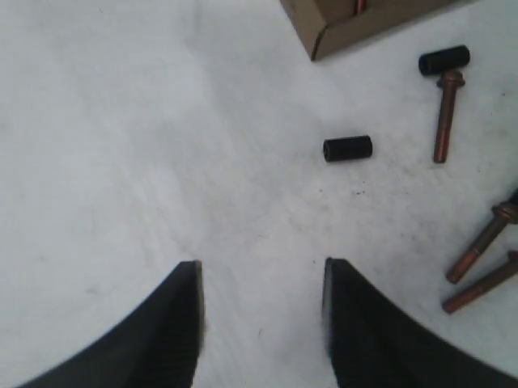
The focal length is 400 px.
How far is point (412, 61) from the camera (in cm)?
32.7
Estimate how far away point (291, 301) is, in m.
0.298
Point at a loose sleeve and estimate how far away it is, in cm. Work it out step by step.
Position in the image: (347, 148)
Edges: (323, 151), (372, 146)
Size in the image = √((372 − 323)² + (151 − 146)²) = 49 px
Actual size ≈ 3.7 cm
Distance = focal length × actual size ÷ size in the image = 400 × 3.7 ÷ 49 = 30.2 cm
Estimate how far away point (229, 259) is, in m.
0.304
